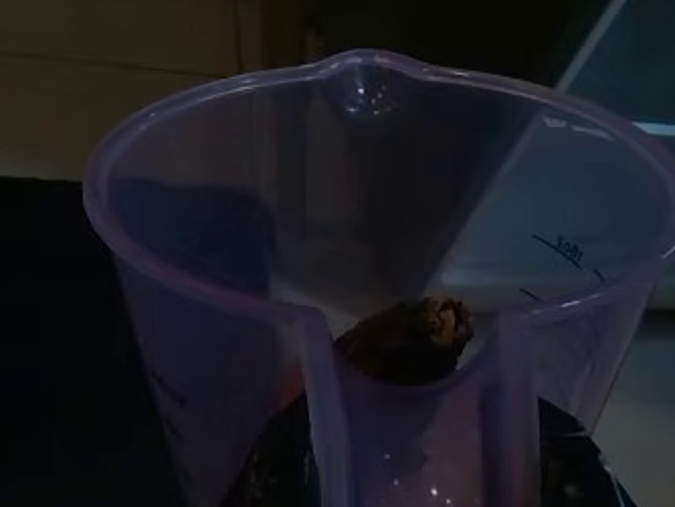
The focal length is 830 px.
Q: Camera-wise, the jug at x=407, y=338 or the spot at pixel x=285, y=223, which is closer?
A: jug at x=407, y=338
Q: Report the depth value at the spot at pixel x=609, y=128. Report lengths in centimeters. Roughly is fine. Digits only.
A: 15
Q: Is the spot at pixel x=484, y=421 less than 15 cm out from the lens?
A: Yes.
